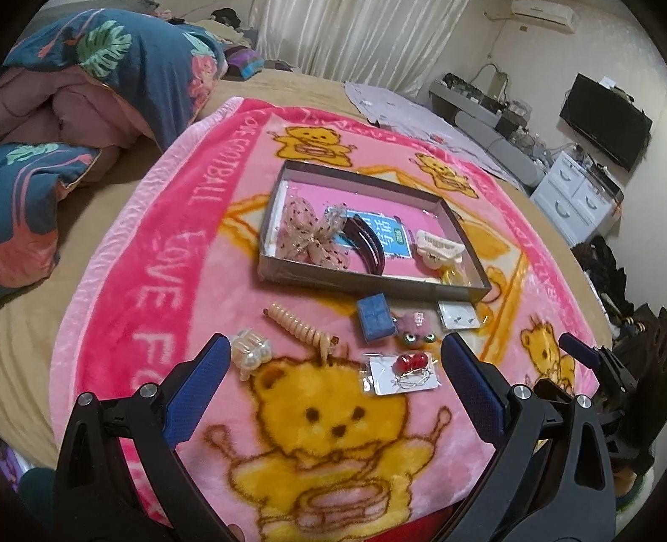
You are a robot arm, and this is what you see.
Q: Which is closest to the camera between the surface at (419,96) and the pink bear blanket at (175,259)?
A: The pink bear blanket at (175,259).
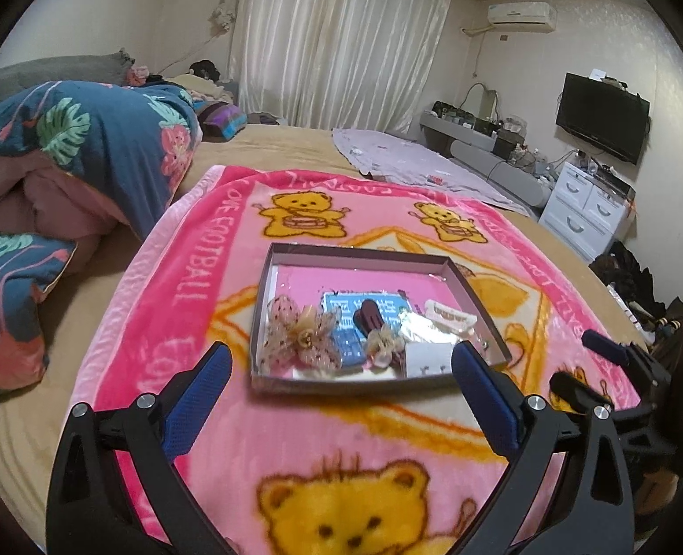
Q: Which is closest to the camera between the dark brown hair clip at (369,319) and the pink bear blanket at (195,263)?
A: The dark brown hair clip.
